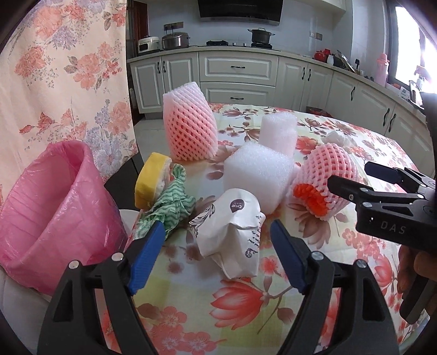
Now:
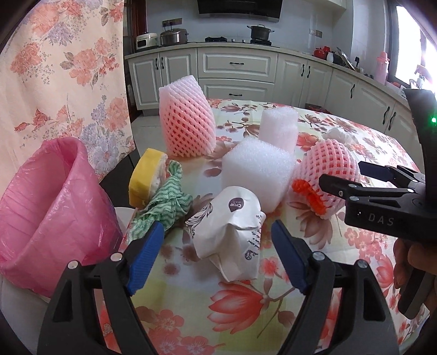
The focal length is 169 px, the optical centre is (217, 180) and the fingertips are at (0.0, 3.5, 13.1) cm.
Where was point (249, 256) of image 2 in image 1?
[249, 254]
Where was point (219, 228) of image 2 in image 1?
[220, 228]
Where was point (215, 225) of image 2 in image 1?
[218, 225]
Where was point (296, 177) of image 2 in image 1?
[298, 181]
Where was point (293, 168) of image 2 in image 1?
[291, 172]
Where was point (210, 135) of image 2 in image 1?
[212, 140]
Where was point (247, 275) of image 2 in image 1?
[248, 273]
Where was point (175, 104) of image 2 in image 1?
[179, 110]
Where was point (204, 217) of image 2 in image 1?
[206, 218]
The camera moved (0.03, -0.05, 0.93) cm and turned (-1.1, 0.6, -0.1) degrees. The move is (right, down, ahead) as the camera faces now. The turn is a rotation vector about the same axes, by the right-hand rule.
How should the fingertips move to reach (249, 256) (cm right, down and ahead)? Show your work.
In image 1: (249, 254)
Lens distortion: small
With the camera's turn undone = (249, 254) rotated by (1.1, -0.6, 0.1) degrees = (247, 250)
Shift in y = 250 - 256 = -6 px, too small to triangulate
Depth ≈ 11.9 cm
Right of the camera ≈ 2.5 cm
Down from the camera ≈ 5.9 cm
From the fingertips = (right, down, depth) - fingertips = (2.5, 5.9, 11.9) - (0.0, 3.5, 13.1) = (2.5, 2.4, -1.2) cm
Would closing now pinch that exact spot? no
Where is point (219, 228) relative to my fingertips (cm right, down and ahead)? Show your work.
In image 1: (220, 228)
Lens distortion: small
With the camera's turn undone = (220, 228) rotated by (1.1, -0.6, 0.1) degrees = (218, 225)
Shift in y = 225 - 228 = -3 px, too small to triangulate
Depth ≈ 12.6 cm
Right of the camera = (x - centre x) × depth / focal length = (219 - 217) × 12.6 / 169 = 0.1 cm
Down from the camera = (y - centre y) × depth / focal length = (228 - 180) × 12.6 / 169 = 3.6 cm
From the fingertips = (right, down, depth) - fingertips = (0.1, 3.6, 12.6) - (0.0, 3.5, 13.1) = (0.1, 0.1, -0.5) cm
Would closing now pinch that exact spot? yes
